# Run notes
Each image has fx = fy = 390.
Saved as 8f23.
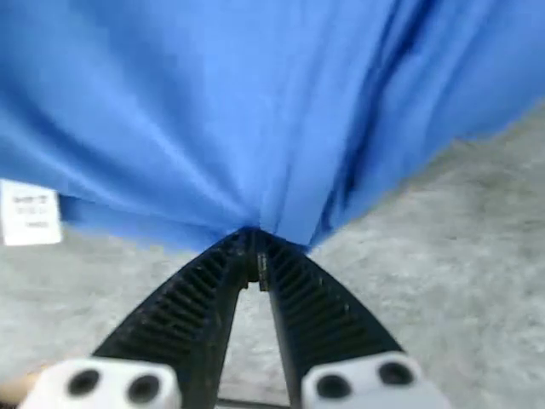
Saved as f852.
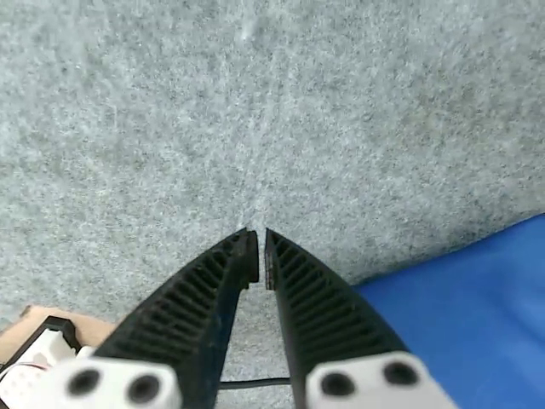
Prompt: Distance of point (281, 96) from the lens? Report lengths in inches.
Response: 7.1 inches.

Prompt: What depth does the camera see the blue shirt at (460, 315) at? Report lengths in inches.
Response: 8.3 inches.

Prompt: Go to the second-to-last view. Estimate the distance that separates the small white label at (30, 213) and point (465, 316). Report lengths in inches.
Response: 6.2 inches.

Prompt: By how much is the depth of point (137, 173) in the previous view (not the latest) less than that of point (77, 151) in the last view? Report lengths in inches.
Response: 2.7 inches.

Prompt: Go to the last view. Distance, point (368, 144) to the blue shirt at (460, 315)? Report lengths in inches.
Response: 4.2 inches.

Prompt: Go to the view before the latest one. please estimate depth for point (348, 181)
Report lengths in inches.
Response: 4.5 inches.

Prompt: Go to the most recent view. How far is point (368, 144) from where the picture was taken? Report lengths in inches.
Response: 7.4 inches.

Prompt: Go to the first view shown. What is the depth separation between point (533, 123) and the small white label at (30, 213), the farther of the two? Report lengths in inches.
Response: 1.3 inches.

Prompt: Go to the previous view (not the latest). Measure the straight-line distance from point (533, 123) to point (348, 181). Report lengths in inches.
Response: 1.9 inches.

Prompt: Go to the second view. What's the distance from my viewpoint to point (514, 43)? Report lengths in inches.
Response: 6.6 inches.

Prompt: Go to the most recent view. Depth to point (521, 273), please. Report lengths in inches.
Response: 7.8 inches.

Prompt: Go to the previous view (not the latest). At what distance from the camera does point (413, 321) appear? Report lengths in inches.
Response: 5.7 inches.

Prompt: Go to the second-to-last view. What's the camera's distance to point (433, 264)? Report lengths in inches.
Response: 5.1 inches.

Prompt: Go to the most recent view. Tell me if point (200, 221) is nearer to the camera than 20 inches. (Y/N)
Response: Y.

